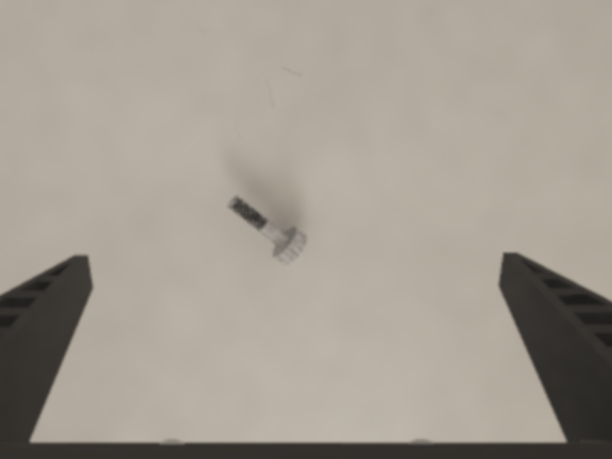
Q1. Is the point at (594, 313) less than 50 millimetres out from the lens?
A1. No

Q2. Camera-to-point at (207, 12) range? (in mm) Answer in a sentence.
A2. It's about 196 millimetres away.

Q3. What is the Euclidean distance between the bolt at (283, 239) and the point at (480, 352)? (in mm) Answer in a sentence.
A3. I'd say 105 millimetres.

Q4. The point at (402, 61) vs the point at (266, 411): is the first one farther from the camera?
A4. No

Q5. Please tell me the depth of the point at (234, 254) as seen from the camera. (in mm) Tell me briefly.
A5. Close to 237 millimetres.

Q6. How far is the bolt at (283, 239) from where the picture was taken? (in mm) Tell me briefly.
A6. 225 millimetres, roughly.

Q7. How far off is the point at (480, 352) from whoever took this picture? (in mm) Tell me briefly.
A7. Somewhere near 265 millimetres.

